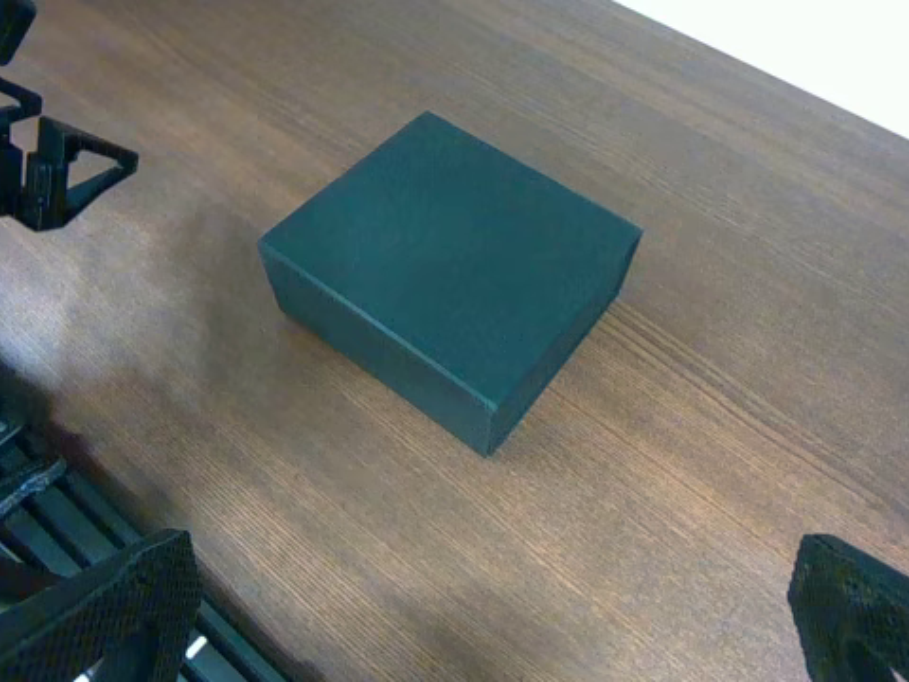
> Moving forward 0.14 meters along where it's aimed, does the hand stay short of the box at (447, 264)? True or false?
true
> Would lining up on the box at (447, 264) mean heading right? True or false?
false
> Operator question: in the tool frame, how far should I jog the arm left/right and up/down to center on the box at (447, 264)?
left 0.034 meters, down 0.055 meters
